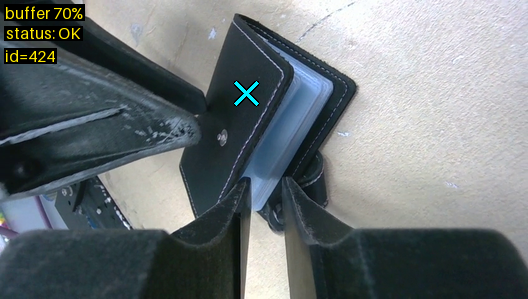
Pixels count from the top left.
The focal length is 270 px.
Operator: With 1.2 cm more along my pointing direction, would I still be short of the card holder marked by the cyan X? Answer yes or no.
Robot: yes
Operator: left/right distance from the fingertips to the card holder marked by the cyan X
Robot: 1.0 cm to the left
